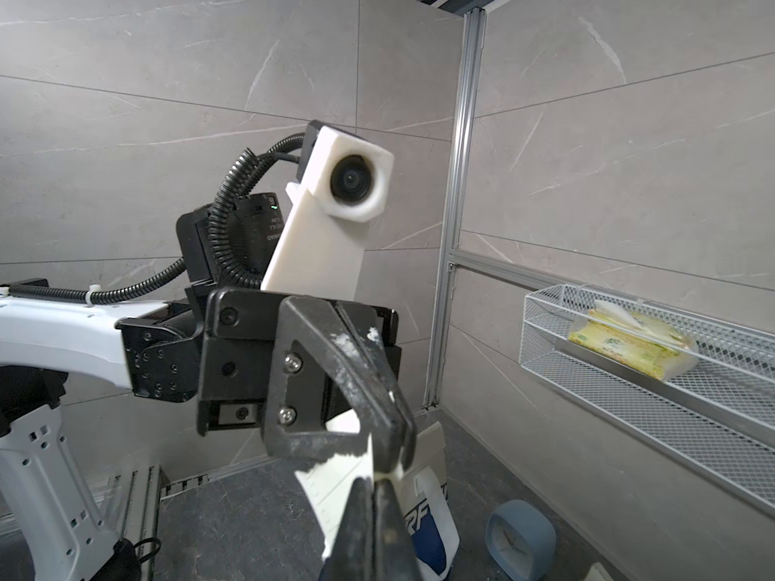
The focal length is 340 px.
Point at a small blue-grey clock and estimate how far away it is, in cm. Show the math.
Position in the image: (521, 541)
Endpoints: (498, 564), (545, 516)
Span in pixels = sqrt((545 - 498)**2 + (564 - 516)**2) = 67 px
Physical span ~ 11.0 cm
Distance from the camera = focal length * physical span / span in pixels = 340 * 11.0 / 67 = 55.8 cm
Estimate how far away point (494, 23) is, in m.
0.758
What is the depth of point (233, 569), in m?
0.542
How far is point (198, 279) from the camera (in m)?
0.217
